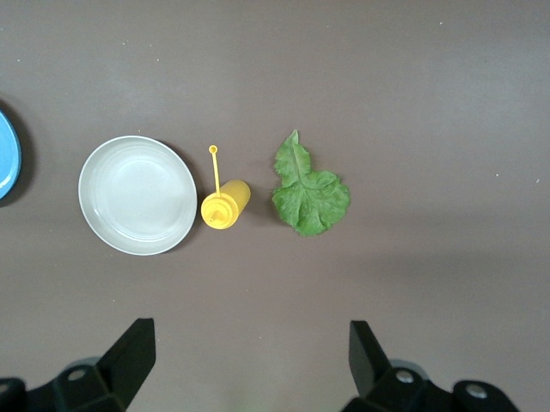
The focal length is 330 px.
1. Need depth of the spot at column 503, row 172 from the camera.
It's 52.9 centimetres away.
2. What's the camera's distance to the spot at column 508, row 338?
Looks like 58.9 centimetres.
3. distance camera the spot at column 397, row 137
About 52.6 centimetres from the camera.
